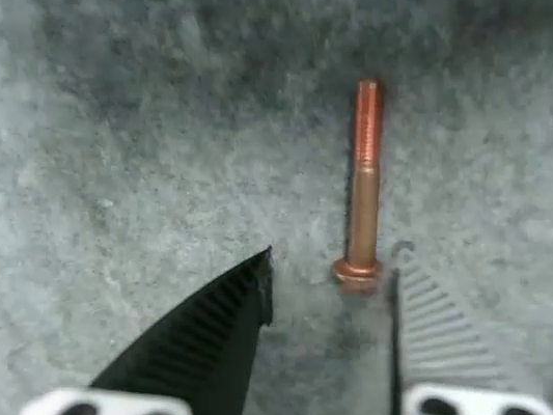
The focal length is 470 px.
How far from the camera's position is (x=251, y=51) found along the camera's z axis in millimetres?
165

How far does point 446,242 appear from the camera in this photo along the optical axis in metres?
0.167

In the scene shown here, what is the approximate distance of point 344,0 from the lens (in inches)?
5.95

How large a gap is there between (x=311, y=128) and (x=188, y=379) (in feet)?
0.338

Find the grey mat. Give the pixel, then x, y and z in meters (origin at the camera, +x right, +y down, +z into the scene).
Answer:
(117, 132), at (-0.063, -0.030, 0.189)

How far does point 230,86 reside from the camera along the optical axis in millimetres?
171

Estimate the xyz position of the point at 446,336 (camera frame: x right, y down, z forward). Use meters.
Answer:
(0.034, 0.026, 0.093)

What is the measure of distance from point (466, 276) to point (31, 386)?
0.730 feet

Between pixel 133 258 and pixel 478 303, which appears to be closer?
pixel 478 303

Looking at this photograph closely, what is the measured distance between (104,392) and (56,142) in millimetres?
144

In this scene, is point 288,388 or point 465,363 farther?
point 288,388

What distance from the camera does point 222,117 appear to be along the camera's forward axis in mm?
176

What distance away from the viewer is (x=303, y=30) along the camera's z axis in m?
0.158

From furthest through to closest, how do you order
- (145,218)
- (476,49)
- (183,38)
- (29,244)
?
1. (29,244)
2. (145,218)
3. (183,38)
4. (476,49)

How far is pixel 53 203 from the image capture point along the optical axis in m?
0.209

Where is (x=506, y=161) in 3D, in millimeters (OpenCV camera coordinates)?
(77, -15, 153)

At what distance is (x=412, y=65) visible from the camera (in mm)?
152

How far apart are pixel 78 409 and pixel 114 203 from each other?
0.132 m
